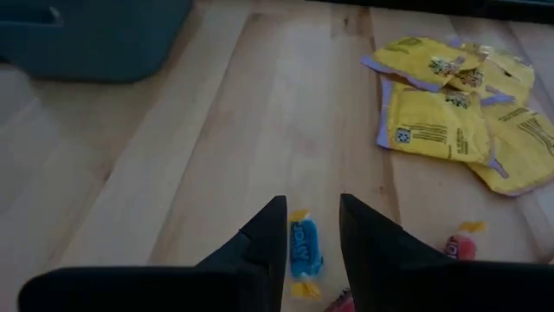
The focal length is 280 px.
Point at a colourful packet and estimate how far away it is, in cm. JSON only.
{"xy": [522, 129], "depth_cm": 20.3}
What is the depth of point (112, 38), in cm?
19.7
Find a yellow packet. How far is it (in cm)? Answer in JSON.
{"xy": [434, 126], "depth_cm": 20.2}
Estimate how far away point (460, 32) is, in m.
0.308
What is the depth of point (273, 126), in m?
0.212
